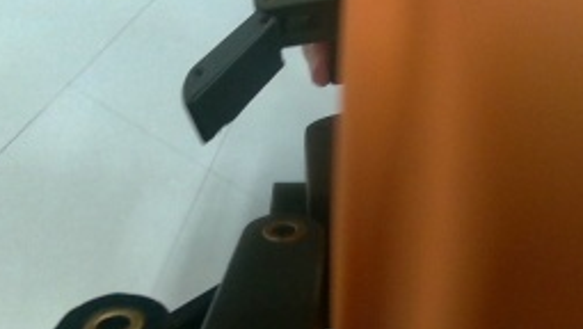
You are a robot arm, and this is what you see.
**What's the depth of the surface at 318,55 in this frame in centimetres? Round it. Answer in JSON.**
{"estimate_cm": 17}

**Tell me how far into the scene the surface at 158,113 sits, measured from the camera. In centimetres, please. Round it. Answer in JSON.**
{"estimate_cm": 32}

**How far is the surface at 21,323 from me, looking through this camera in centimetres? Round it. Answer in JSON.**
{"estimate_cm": 20}

